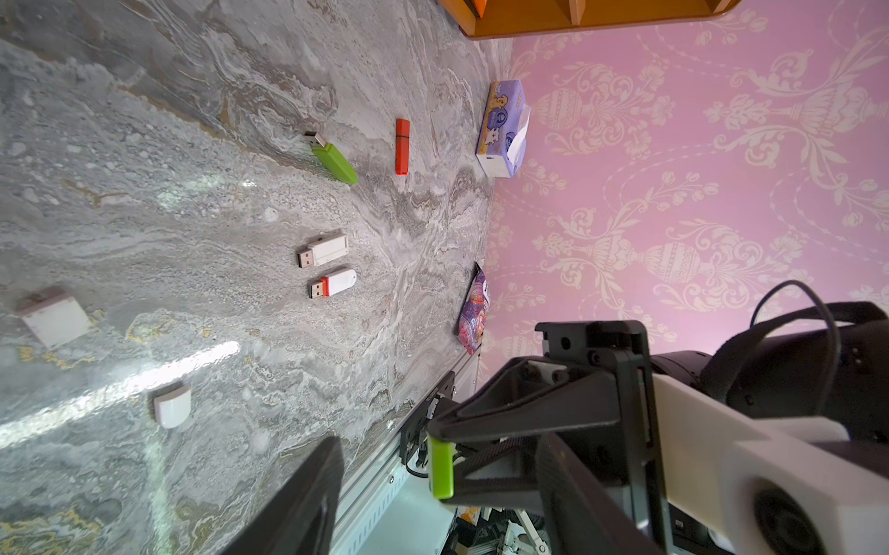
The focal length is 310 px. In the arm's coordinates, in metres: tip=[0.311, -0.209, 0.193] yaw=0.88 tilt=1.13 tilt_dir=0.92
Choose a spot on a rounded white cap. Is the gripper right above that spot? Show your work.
Rounded white cap: at (171, 406)
Spot straight below the gripper: (134, 310)
Gap right in the image ~ -0.004 m
Gap up in the image ~ -0.058 m
Image right, in the arm's axes = (cos(yaw), sin(yaw)) = (cos(0.88), sin(0.88)) = (0.637, 0.771)
Image up, in the arm's axes = (-sin(yaw), cos(yaw)) = (-0.771, 0.637)
Move = gap right * image right + gap up * image up = -0.004 * (0.637, 0.771) + (-0.058) * (-0.771, 0.637) = (0.042, -0.040) m
Goal = tip + move = (0.311, -0.209) + (0.042, -0.040) = (0.353, -0.249) m
Length of the move = sqrt(0.042**2 + (-0.040)**2) = 0.058 m
Lined up (within 0.02 m)? 0.058 >= 0.02, so no
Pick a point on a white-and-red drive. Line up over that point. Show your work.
White-and-red drive: at (334, 283)
Spot straight below the gripper: (134, 310)
Gap right in the image ~ 0.133 m
Gap up in the image ~ -0.043 m (measured in the arm's xy plane; from this camera angle, the point appears above the landing spot)
Image right, in the arm's axes = (cos(yaw), sin(yaw)) = (cos(0.88), sin(0.88)) = (0.637, 0.771)
Image up, in the arm's axes = (-sin(yaw), cos(yaw)) = (-0.771, 0.637)
Move = gap right * image right + gap up * image up = 0.133 * (0.637, 0.771) + (-0.043) * (-0.771, 0.637) = (0.118, 0.075) m
Goal = tip + move = (0.311, -0.209) + (0.118, 0.075) = (0.429, -0.134) m
Length of the move = sqrt(0.118**2 + 0.075**2) = 0.140 m
Lined up before moving (within 0.02 m)? 0.140 >= 0.02, so no
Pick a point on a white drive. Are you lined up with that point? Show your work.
White drive: at (325, 250)
Spot straight below the gripper: (134, 310)
Gap right in the image ~ 0.127 m
Gap up in the image ~ -0.011 m (measured in the arm's xy plane; from this camera angle, the point appears above the landing spot)
Image right, in the arm's axes = (cos(yaw), sin(yaw)) = (cos(0.88), sin(0.88)) = (0.637, 0.771)
Image up, in the arm's axes = (-sin(yaw), cos(yaw)) = (-0.771, 0.637)
Move = gap right * image right + gap up * image up = 0.127 * (0.637, 0.771) + (-0.011) * (-0.771, 0.637) = (0.089, 0.091) m
Goal = tip + move = (0.311, -0.209) + (0.089, 0.091) = (0.400, -0.118) m
Length of the move = sqrt(0.089**2 + 0.091**2) = 0.127 m
Lined up (within 0.02 m)? 0.127 >= 0.02, so no
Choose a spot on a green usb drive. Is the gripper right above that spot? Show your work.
Green usb drive: at (334, 162)
Spot straight below the gripper: (134, 310)
Gap right in the image ~ 0.142 m
Gap up in the image ~ 0.056 m
Image right, in the arm's axes = (cos(yaw), sin(yaw)) = (cos(0.88), sin(0.88)) = (0.637, 0.771)
Image up, in the arm's axes = (-sin(yaw), cos(yaw)) = (-0.771, 0.637)
Move = gap right * image right + gap up * image up = 0.142 * (0.637, 0.771) + 0.056 * (-0.771, 0.637) = (0.047, 0.145) m
Goal = tip + move = (0.311, -0.209) + (0.047, 0.145) = (0.358, -0.064) m
Length of the move = sqrt(0.047**2 + 0.145**2) = 0.152 m
Lined up (within 0.02 m)? 0.152 >= 0.02, so no
